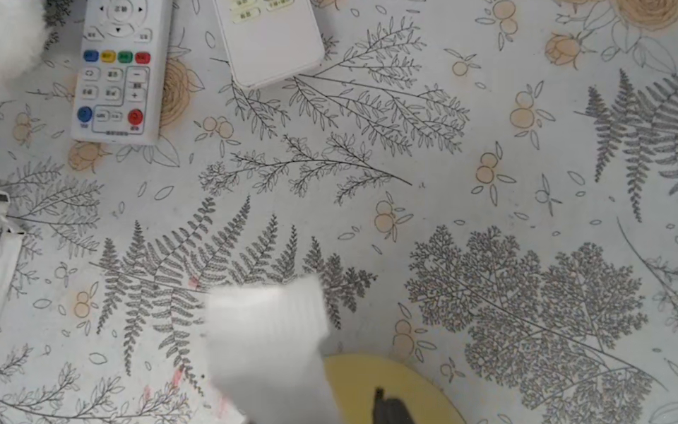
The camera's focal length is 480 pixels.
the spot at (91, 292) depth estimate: 274 mm
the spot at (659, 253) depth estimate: 254 mm
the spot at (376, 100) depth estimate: 269 mm
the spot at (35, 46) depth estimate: 227 mm
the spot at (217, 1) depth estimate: 262 mm
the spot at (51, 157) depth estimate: 281 mm
